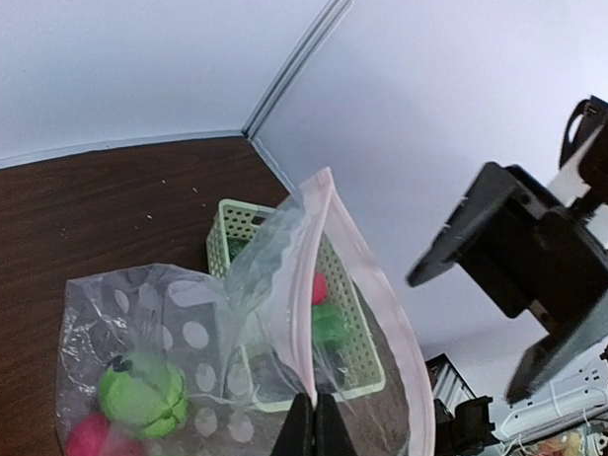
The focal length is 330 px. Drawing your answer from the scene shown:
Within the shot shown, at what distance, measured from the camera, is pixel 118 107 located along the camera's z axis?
0.481 m

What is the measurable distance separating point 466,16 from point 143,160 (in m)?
0.639

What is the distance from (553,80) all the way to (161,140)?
73.0 cm

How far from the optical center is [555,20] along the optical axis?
379mm

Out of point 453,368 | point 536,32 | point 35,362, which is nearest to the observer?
point 35,362

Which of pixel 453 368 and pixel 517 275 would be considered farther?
pixel 453 368

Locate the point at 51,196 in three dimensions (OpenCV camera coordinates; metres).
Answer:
(-0.366, -0.047, 0.386)

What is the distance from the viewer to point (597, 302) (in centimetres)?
10.8

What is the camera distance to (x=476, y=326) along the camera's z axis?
23.77 inches

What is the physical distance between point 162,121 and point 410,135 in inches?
18.85

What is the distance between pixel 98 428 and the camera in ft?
0.704

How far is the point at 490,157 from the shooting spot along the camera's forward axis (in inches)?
20.41

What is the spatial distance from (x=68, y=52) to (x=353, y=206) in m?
0.601

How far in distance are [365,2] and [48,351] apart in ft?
2.569

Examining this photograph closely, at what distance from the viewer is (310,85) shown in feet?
2.267

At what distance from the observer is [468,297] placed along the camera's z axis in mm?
602

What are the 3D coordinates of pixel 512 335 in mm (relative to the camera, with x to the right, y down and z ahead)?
(425, 216, 560)

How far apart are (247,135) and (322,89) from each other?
225 mm

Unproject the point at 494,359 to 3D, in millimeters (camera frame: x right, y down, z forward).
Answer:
(408, 280, 590)

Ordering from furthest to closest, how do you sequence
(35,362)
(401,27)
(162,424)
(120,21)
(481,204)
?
(401,27) > (120,21) > (35,362) > (162,424) > (481,204)

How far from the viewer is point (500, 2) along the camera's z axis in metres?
0.425

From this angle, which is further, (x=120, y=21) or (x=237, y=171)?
(x=237, y=171)

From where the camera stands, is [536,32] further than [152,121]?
No
